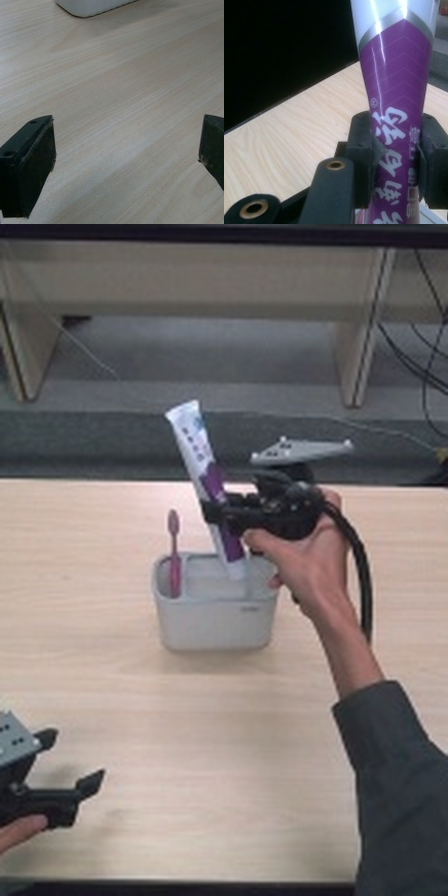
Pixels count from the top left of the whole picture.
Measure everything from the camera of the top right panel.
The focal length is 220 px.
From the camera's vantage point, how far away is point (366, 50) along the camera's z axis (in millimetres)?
79

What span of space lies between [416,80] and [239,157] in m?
0.413

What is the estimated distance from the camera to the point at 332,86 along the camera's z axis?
1.726 feet

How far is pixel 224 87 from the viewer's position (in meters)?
0.547

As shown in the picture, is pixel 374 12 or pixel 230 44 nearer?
pixel 374 12

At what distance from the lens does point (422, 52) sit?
74 mm

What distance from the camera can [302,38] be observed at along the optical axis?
22.84 inches

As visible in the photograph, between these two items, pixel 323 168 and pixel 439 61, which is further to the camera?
pixel 439 61

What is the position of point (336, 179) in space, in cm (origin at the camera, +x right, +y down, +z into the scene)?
(0.0, 1.9, 6.4)

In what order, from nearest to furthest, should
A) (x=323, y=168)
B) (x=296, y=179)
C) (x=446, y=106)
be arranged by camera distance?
(x=323, y=168)
(x=296, y=179)
(x=446, y=106)

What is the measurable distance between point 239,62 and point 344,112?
0.892 feet

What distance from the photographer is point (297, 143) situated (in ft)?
1.373

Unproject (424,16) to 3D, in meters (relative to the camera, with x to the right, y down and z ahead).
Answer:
(0.030, -0.032, 0.072)

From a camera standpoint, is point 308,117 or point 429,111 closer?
point 429,111

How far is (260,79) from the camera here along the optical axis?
0.575m

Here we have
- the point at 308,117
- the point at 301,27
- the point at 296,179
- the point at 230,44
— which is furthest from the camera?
the point at 301,27

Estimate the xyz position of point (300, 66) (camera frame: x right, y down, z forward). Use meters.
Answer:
(-0.090, -0.120, 0.608)

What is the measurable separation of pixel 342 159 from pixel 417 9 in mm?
55

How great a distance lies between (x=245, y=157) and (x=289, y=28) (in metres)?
0.314

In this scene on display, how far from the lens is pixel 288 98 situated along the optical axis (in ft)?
2.070

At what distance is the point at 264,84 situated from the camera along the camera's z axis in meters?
0.586

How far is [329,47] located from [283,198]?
1.379 ft

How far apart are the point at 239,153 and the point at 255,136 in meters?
0.044
